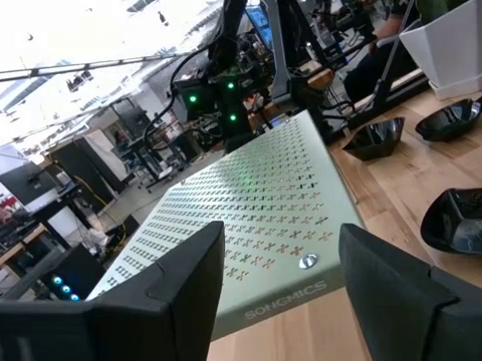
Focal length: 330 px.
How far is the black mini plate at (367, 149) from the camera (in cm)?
55.5
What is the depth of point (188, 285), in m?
0.065
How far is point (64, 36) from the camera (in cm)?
394.9
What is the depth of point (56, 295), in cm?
295.0
